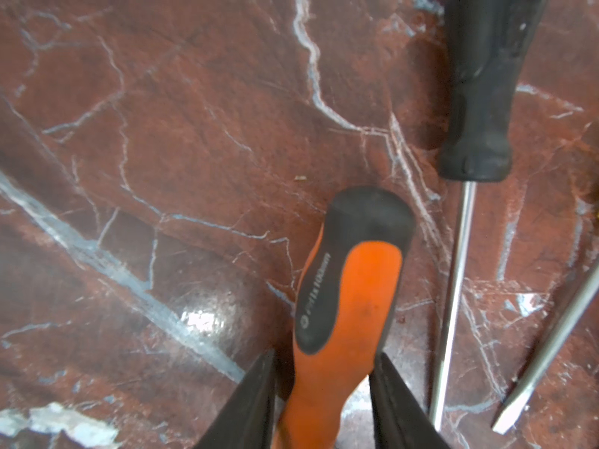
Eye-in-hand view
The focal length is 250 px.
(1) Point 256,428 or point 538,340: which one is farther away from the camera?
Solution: Point 538,340
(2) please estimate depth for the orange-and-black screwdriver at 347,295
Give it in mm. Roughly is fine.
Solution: Approx. 70 mm
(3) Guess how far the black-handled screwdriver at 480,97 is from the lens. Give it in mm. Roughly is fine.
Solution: Approx. 69 mm
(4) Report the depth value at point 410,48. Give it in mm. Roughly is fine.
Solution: Approx. 83 mm
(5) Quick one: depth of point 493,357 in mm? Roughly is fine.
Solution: Approx. 100 mm
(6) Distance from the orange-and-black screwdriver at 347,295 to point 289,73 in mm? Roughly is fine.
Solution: Approx. 69 mm
